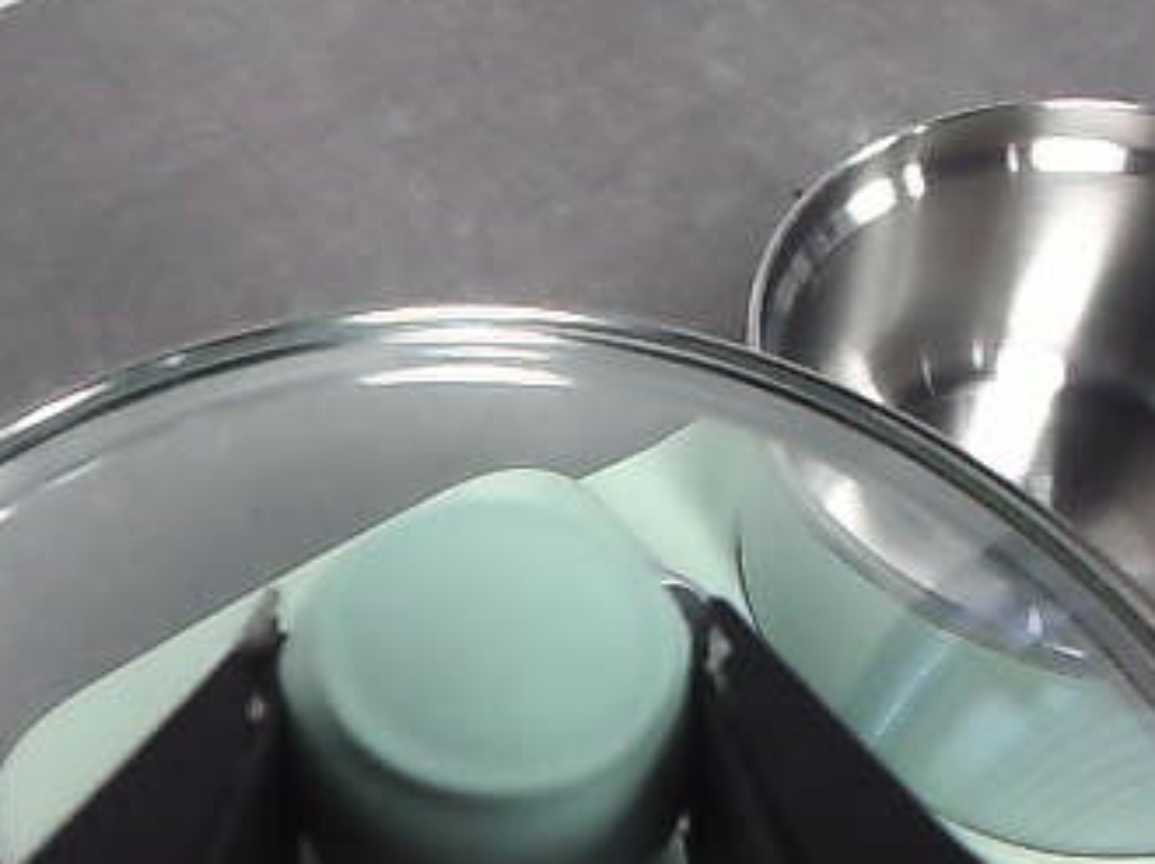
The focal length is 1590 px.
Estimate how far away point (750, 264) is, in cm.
55.7
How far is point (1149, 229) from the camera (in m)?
0.391
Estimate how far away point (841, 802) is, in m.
0.089
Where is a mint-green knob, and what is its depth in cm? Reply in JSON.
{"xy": [484, 666], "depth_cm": 10.3}
